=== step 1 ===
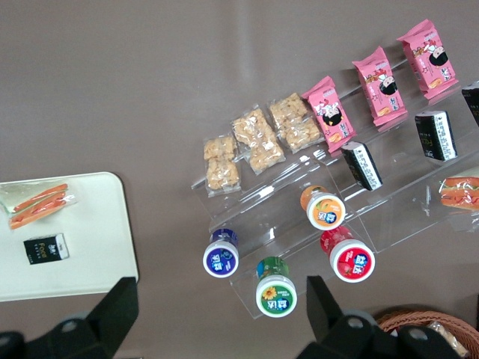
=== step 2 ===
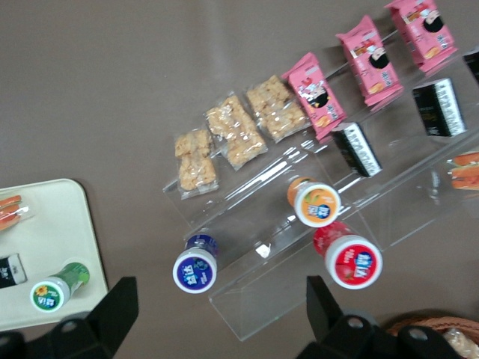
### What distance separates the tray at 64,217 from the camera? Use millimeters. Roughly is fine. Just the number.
530

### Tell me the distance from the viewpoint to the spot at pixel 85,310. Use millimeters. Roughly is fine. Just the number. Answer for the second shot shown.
550

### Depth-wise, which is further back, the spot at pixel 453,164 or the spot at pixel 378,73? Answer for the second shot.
spot at pixel 378,73

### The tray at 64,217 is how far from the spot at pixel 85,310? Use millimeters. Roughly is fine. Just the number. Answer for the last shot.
184

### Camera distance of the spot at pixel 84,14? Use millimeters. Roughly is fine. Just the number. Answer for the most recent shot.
489

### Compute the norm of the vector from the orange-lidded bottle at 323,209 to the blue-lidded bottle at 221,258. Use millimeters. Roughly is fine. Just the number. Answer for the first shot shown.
172

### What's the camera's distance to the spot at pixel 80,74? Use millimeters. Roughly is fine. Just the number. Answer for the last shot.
501

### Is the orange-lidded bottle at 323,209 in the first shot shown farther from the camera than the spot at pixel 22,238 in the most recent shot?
No

